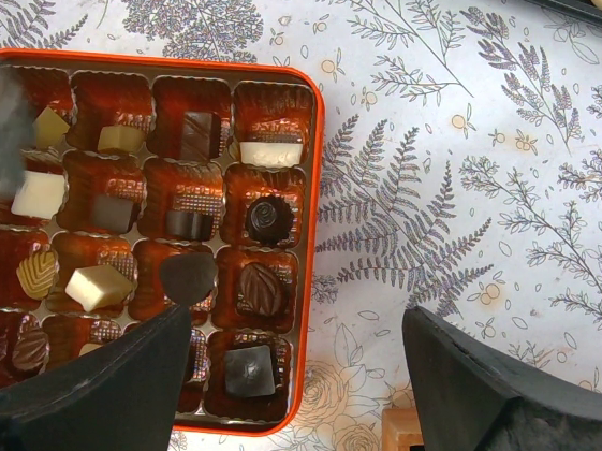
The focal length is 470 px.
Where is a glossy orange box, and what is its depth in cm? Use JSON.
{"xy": [102, 90], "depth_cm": 25.8}
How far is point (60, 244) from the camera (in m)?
0.26
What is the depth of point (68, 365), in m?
0.10
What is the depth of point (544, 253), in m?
0.28
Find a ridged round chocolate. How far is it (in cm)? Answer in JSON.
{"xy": [269, 217], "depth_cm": 26.6}
